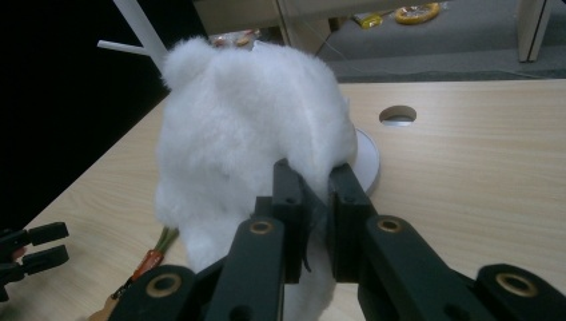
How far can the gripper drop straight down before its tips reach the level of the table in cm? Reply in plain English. I'd estimate 19.4 centimeters.
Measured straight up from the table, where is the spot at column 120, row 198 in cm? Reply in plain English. It's 0.0 centimeters up.
